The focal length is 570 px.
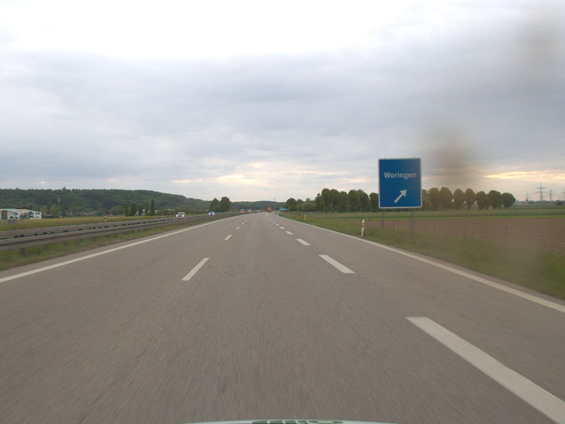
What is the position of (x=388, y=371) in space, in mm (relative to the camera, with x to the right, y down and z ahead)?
(1033, 1483, 5592)

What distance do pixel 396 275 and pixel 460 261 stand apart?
439cm

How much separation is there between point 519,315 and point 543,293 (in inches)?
114

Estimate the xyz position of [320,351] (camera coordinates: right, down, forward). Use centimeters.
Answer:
(42, 147, 636)

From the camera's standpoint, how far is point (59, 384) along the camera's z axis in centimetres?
499

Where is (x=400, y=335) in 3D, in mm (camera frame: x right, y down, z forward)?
(1491, 1480, 7245)

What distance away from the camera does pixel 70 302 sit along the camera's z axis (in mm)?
9493

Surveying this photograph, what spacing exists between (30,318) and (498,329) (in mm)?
6457

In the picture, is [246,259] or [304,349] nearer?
[304,349]

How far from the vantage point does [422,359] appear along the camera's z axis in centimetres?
606

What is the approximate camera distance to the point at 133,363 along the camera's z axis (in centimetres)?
572

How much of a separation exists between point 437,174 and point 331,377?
33457mm

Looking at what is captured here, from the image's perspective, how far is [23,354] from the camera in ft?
19.7

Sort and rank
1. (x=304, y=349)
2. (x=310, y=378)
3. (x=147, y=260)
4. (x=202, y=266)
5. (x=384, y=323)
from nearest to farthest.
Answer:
(x=310, y=378) → (x=304, y=349) → (x=384, y=323) → (x=202, y=266) → (x=147, y=260)

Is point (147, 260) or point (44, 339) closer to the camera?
point (44, 339)

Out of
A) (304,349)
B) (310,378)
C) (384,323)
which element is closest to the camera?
(310,378)

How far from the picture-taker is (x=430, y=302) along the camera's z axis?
9.89 m

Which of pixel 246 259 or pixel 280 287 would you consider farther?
pixel 246 259

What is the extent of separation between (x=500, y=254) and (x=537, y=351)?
33.2ft

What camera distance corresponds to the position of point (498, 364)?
19.3 ft

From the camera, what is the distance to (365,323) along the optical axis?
7.97 m

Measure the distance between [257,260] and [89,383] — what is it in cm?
1299

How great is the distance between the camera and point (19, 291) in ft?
35.0
